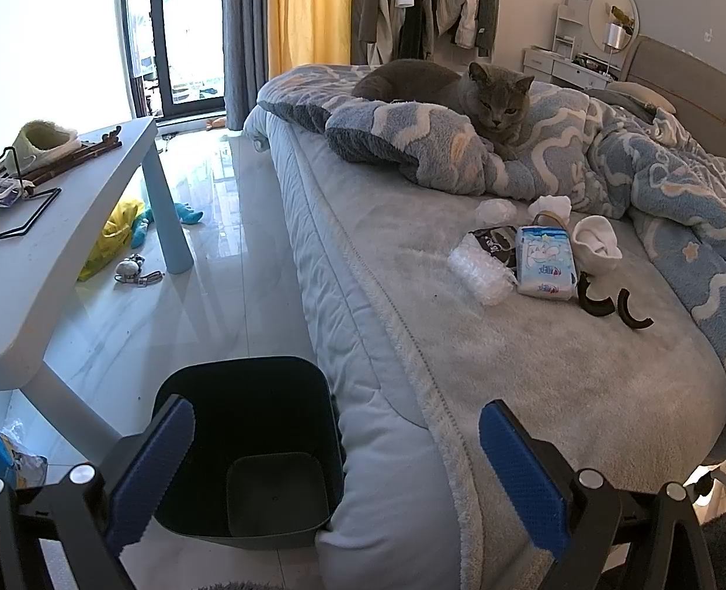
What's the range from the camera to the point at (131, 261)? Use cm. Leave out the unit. 90.8
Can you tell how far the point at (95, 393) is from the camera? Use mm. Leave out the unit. 636
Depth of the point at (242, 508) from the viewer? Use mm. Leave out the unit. 506
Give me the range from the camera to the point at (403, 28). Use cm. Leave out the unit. 149.2
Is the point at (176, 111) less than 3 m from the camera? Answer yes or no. Yes.
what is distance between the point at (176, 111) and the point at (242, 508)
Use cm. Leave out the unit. 234.5
